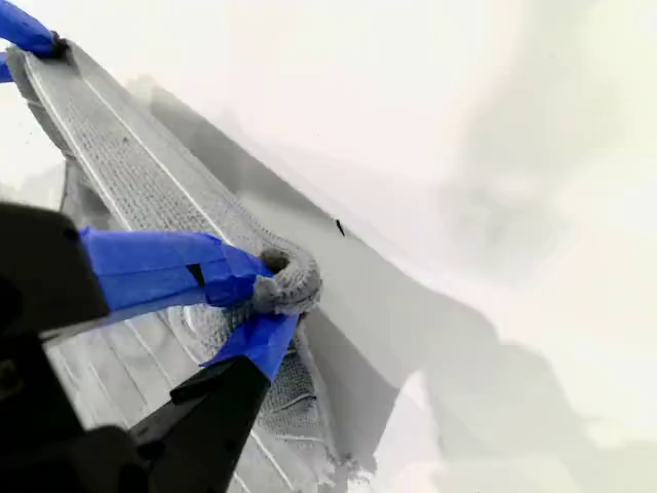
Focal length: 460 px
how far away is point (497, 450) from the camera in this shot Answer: 15.9 centimetres
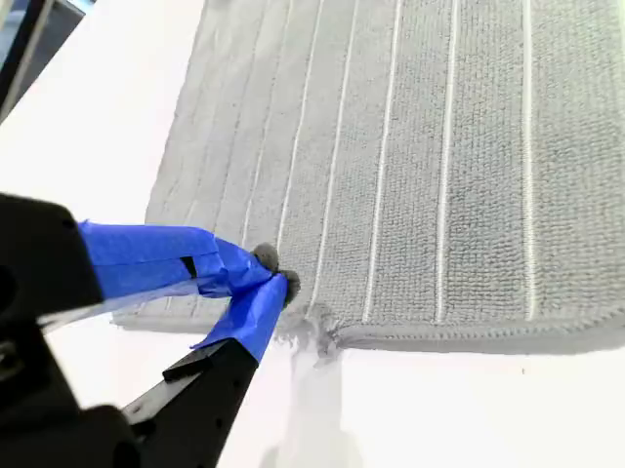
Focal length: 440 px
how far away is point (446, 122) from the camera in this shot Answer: 15.4 centimetres
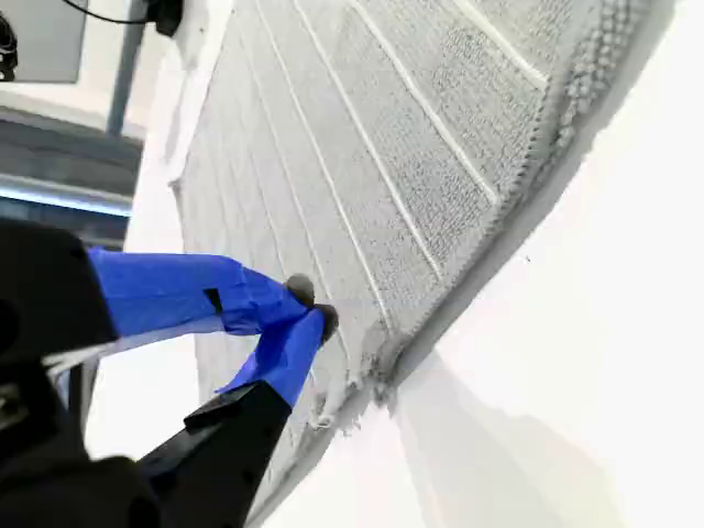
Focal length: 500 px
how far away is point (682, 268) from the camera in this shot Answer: 8.7 centimetres
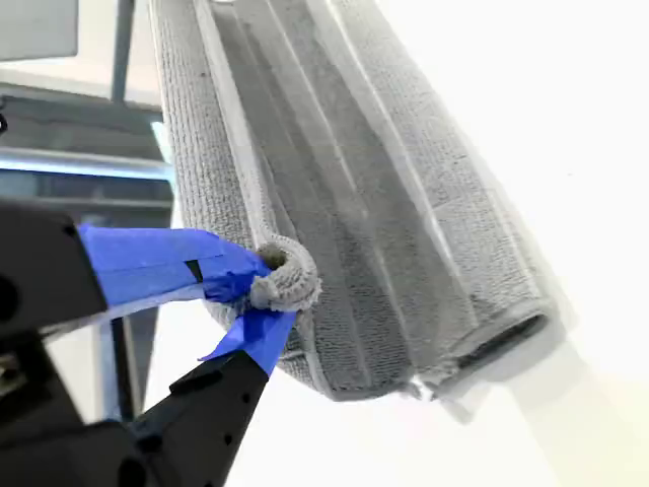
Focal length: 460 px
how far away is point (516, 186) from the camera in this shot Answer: 16.6 centimetres
